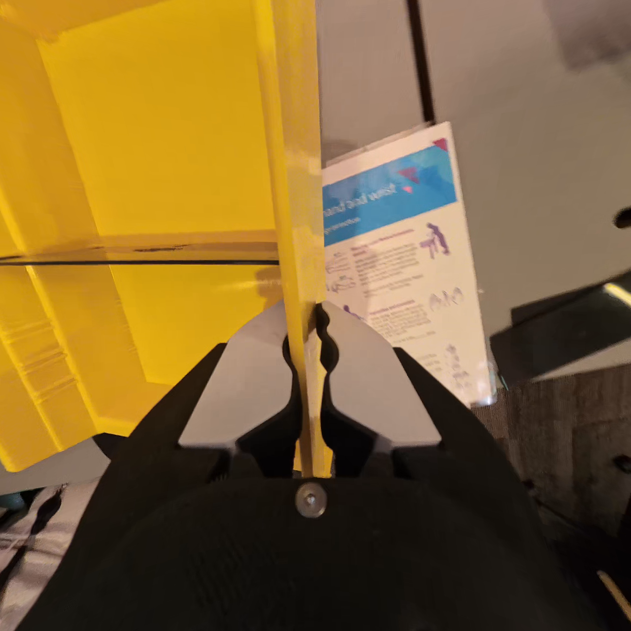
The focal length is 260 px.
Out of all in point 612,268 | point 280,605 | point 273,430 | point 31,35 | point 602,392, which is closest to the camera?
point 280,605

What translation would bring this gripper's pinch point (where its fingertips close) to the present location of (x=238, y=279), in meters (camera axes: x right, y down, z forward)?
(-0.054, -0.020, 0.045)

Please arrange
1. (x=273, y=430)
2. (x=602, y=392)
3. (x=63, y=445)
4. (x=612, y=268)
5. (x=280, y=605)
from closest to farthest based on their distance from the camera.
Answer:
1. (x=280, y=605)
2. (x=273, y=430)
3. (x=63, y=445)
4. (x=612, y=268)
5. (x=602, y=392)

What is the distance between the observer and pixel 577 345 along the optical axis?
301 mm

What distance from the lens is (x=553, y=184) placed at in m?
0.25

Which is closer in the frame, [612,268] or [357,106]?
[357,106]

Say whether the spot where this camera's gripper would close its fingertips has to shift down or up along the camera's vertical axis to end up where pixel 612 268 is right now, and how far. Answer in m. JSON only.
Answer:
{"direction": "up", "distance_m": 0.043}

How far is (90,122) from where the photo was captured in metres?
0.17

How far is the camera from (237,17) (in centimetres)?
13.6

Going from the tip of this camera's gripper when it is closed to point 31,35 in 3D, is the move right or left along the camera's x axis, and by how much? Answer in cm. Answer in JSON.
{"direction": "left", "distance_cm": 16.7}

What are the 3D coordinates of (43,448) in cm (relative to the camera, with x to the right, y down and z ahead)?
(-19.8, 9.7, 19.3)

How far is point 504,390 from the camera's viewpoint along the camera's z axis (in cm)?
108.7

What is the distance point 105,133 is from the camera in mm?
173

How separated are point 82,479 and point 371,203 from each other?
538mm

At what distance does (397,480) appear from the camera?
0.05 meters

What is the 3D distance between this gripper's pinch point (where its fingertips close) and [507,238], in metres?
0.24

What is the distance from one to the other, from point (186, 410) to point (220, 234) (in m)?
0.14

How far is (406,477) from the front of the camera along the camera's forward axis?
59 mm

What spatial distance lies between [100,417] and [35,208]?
0.522 feet

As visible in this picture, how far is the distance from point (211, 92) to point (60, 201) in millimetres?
131

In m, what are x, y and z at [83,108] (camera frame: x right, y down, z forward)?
(-0.149, -0.133, 0.170)

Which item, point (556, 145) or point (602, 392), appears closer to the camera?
point (556, 145)

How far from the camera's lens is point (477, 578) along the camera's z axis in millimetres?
41

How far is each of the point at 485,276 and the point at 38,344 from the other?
1.296 feet

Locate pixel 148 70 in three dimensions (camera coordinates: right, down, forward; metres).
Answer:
(-0.096, -0.141, 0.153)

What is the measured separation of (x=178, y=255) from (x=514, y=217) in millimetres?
304
